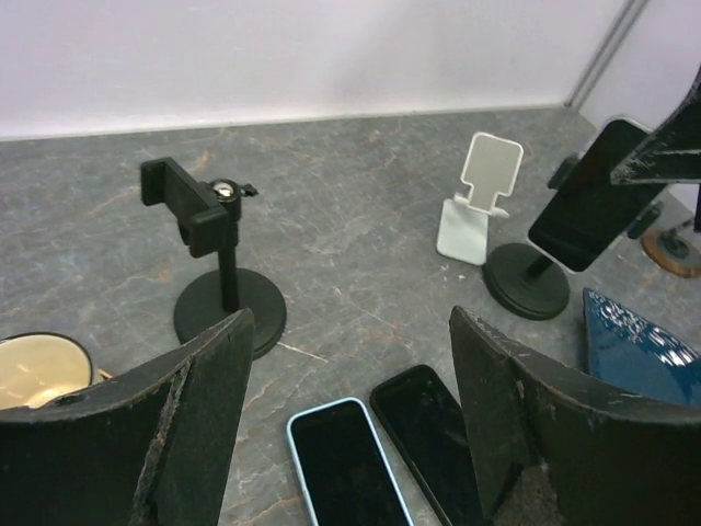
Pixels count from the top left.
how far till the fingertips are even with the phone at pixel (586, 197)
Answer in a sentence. Along where the gripper points, the separation between its tips and the phone at pixel (586, 197) is 8.6 inches.
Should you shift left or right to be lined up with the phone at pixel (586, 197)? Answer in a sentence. Relative to the gripper, the phone at pixel (586, 197) is on the right.
